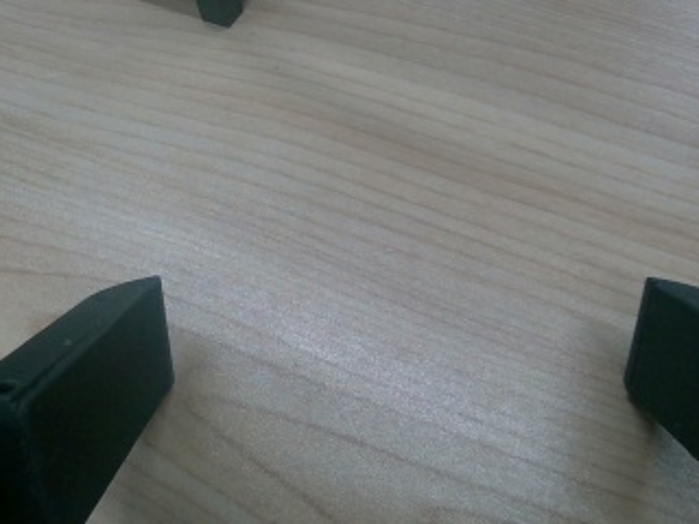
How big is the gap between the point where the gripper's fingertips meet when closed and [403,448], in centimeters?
3.9

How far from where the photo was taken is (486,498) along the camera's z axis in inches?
4.28

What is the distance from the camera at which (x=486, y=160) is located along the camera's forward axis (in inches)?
5.90

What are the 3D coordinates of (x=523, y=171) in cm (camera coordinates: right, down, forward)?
(5.4, -2.8, 14.8)

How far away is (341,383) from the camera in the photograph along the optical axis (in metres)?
0.121

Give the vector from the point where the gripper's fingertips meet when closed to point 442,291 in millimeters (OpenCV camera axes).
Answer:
(15, 2, 19)

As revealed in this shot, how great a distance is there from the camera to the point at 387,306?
5.10 inches

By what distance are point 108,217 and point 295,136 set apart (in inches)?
2.50

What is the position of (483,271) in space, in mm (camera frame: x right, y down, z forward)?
(38, 3, 133)

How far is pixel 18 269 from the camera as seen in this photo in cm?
13.6

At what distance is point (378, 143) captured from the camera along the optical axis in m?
0.154

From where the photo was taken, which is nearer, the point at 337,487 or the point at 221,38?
the point at 337,487

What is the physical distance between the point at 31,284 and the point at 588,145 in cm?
17.3

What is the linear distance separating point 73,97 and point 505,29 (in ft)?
0.521

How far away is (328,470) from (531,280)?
0.242 feet

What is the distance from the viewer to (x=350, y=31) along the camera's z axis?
177 mm

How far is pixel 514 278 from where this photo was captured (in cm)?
13.2

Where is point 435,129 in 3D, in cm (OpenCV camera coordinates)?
(2.9, -4.4, 15.6)

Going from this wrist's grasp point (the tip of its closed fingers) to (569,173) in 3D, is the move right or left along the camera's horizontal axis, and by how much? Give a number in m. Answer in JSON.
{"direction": "right", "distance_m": 0.058}

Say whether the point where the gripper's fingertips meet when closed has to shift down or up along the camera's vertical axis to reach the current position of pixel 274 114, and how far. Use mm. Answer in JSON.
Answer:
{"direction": "up", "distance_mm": 56}

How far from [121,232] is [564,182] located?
0.445 feet

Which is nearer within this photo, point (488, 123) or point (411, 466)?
point (411, 466)

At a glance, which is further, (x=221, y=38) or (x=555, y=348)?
(x=221, y=38)

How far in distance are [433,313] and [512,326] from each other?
0.021m

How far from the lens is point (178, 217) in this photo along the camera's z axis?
0.144 m
